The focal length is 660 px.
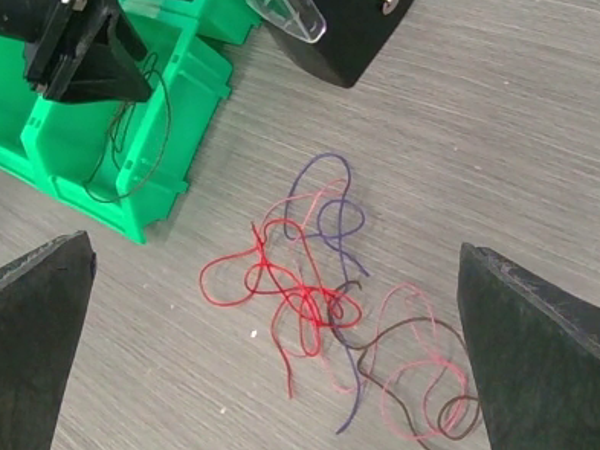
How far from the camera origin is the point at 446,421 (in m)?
0.438

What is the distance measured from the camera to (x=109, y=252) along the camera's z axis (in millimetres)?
589

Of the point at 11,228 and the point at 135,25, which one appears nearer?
the point at 135,25

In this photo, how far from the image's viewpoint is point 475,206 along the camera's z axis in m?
0.456

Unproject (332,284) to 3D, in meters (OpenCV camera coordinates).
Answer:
(0.023, 0.043, 0.490)

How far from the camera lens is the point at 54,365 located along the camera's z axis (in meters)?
0.129

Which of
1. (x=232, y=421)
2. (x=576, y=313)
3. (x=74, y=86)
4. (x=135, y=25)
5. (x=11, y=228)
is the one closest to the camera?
(x=576, y=313)

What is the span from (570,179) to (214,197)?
27.4cm

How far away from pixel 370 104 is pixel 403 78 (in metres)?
0.032

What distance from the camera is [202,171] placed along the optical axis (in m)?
0.562

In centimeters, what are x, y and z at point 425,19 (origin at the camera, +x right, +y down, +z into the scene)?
(9.6, -15.9, 49.9)

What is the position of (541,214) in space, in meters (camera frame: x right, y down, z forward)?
(0.158, -0.008, 0.436)

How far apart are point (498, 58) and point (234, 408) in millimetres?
322

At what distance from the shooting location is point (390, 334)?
465 millimetres

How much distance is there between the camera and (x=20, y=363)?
4.41 inches

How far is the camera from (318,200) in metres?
0.509

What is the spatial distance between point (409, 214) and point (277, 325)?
0.130 meters

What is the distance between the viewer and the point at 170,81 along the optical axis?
0.495 meters

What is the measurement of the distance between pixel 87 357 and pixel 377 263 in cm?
27.3

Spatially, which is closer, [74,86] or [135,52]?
[74,86]

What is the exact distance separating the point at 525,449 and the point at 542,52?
1.309 feet

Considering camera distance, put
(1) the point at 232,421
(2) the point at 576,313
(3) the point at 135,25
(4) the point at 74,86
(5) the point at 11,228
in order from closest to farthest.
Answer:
(2) the point at 576,313 < (4) the point at 74,86 < (1) the point at 232,421 < (3) the point at 135,25 < (5) the point at 11,228

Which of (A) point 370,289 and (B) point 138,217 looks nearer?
(A) point 370,289
